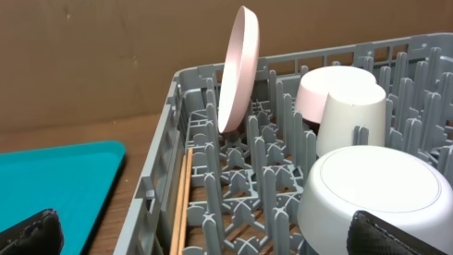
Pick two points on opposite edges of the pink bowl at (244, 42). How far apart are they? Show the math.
Actual span ≈ 15.5 cm
Opposite edges: (229, 131), (249, 10)
Span in pixels = √((249 - 229)² + (131 - 10)²) = 123 px
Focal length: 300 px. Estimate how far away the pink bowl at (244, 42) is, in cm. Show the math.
Distance from the camera = focal length × actual span / span in pixels = 300 × 15.5 / 123 = 37.8 cm
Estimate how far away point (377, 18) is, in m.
0.551
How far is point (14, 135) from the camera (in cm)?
66.1
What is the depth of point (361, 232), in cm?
8.7
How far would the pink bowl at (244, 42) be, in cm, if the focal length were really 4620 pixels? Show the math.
Distance from the camera = focal length × actual span / span in pixels = 4620 × 15.5 / 123 = 582.2 cm
